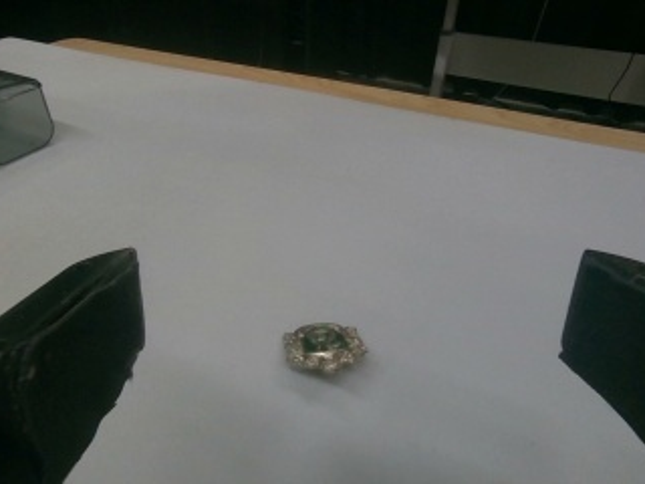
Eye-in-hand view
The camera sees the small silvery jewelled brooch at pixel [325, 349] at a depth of 18.0 cm.
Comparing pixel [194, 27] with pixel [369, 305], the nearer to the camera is pixel [369, 305].
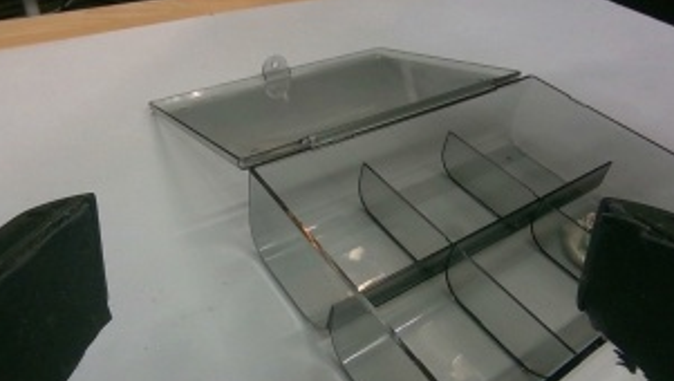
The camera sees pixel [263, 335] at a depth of 18.6 cm.
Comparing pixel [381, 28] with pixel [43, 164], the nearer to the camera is pixel [43, 164].
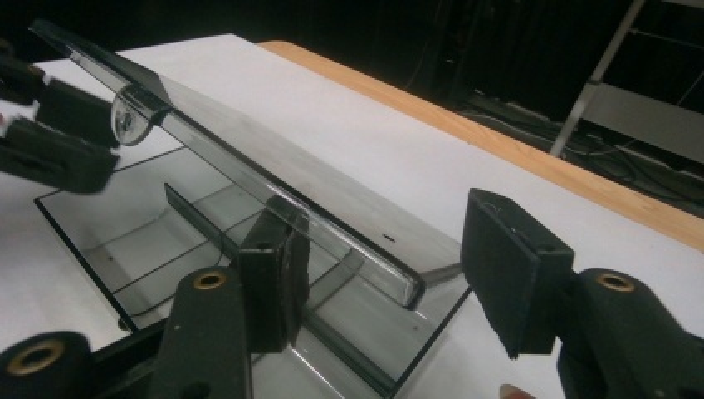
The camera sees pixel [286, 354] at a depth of 17.4 cm.
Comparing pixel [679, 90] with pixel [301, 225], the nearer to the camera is pixel [301, 225].
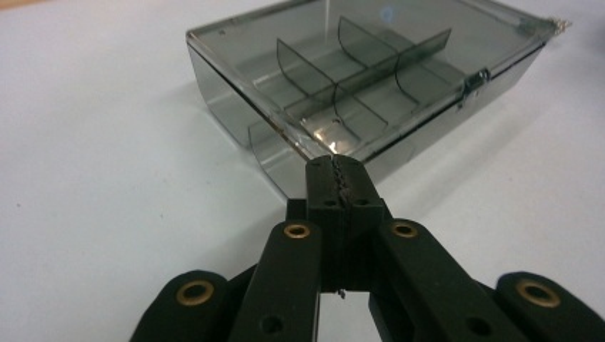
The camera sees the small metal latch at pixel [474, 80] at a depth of 15.5 cm.
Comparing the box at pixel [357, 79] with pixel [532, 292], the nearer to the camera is pixel [532, 292].
